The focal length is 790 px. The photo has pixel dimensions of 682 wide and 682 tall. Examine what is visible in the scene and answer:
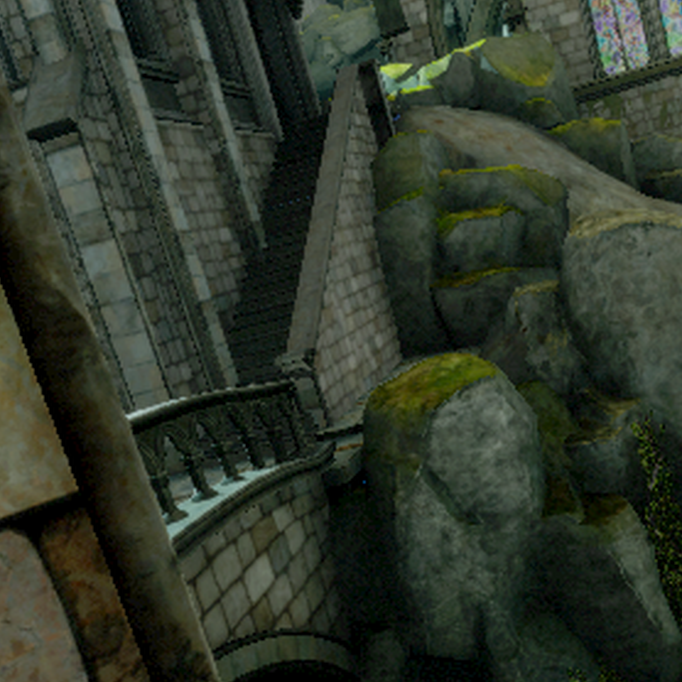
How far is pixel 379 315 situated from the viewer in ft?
57.4

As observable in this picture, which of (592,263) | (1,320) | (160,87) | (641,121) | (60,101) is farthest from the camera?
(641,121)

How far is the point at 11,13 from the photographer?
14645 millimetres

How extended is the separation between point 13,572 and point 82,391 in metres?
0.33

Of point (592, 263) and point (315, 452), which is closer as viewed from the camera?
point (315, 452)

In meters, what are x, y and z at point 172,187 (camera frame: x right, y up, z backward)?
(-2.83, 2.70, -14.65)

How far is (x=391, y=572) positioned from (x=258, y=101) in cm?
1353

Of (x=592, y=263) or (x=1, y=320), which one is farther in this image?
(x=592, y=263)

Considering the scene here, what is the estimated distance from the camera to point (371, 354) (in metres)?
16.4

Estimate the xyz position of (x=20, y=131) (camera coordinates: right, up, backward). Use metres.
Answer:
(-0.52, 0.35, -1.44)

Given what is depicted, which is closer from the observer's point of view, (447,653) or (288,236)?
(447,653)

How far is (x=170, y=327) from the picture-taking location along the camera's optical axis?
1442 cm

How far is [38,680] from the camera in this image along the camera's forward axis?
1.46 metres

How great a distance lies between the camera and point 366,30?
160ft

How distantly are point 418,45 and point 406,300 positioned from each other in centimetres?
1294

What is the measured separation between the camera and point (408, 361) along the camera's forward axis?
17721 mm

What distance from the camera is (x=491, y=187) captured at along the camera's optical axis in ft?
61.2

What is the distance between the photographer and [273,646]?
30.4ft

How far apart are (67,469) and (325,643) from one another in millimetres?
9679

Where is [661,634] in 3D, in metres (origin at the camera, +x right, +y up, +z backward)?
(4.71, -4.30, -10.78)

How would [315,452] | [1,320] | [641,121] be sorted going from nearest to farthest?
[1,320], [315,452], [641,121]

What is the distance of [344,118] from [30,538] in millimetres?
17858

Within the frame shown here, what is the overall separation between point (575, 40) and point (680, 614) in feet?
66.8
